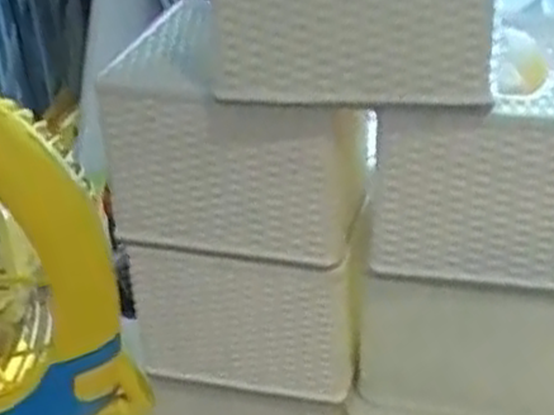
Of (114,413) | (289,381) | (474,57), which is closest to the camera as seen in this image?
(474,57)

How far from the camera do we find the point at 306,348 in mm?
471

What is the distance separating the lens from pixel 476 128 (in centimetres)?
36.9

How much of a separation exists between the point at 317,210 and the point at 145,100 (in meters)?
0.10

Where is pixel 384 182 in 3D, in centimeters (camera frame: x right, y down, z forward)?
(4.8, -1.1, 39.1)

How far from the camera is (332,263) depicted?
432 mm

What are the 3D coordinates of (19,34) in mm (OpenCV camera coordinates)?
(-483, -325, 1652)

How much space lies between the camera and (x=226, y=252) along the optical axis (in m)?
0.44

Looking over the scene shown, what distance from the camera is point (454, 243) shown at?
41.2 cm

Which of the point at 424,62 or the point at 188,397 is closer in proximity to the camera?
the point at 424,62

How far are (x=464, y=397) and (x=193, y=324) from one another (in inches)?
6.00

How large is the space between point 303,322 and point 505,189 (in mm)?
131

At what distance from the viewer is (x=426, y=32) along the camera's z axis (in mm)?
349

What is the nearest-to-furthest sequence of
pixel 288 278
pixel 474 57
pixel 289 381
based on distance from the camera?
1. pixel 474 57
2. pixel 288 278
3. pixel 289 381

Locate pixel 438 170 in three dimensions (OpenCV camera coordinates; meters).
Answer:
(0.070, -0.016, 0.385)

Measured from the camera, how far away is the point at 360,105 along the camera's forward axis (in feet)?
1.19

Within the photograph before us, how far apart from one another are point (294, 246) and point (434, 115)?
100 mm

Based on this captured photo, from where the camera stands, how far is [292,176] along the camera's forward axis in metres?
0.41

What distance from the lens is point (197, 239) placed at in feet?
1.45

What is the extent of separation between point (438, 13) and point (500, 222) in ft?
0.35

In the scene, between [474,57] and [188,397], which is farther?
[188,397]

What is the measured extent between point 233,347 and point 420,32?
21.5cm

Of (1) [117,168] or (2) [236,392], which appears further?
(2) [236,392]
